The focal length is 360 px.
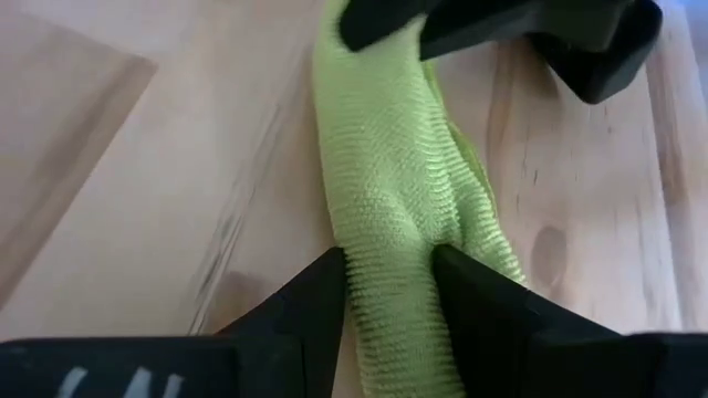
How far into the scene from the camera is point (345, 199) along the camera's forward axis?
0.350ft

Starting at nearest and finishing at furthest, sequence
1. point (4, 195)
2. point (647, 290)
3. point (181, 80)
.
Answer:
point (4, 195) → point (181, 80) → point (647, 290)

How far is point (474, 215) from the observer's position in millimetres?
114

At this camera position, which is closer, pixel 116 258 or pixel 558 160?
pixel 116 258

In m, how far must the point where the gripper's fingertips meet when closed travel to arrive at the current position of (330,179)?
0.03

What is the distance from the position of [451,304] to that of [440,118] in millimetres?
62

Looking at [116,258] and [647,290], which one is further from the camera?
[647,290]

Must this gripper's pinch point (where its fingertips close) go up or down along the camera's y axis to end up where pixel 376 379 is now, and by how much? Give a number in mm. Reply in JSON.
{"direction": "down", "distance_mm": 29}

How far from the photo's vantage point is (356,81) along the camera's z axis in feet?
0.39

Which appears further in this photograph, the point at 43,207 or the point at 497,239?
the point at 497,239

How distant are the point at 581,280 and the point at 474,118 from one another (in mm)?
73

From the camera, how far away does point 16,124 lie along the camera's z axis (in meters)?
0.09

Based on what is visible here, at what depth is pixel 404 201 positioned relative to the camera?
0.11 m

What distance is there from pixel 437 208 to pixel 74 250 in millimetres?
97

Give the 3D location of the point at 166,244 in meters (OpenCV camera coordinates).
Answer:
(-0.050, 0.012, 0.094)

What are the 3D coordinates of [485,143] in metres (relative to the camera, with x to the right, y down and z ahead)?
(0.049, -0.022, 0.139)

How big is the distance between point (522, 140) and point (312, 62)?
0.09m

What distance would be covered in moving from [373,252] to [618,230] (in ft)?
0.36

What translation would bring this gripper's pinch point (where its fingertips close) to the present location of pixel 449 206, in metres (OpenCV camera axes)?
(0.018, -0.017, 0.002)

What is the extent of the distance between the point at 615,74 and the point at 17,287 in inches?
7.64

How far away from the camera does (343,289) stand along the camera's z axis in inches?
3.67

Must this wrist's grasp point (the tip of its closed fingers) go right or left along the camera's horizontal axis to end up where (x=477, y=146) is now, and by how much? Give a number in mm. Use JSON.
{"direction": "right", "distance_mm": 35}

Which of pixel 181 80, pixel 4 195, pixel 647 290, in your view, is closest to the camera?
pixel 4 195

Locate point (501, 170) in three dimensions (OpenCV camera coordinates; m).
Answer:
(0.055, -0.011, 0.137)

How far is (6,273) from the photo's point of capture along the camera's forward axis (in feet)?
0.27

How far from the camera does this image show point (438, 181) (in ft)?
0.37

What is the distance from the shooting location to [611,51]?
0.13 m
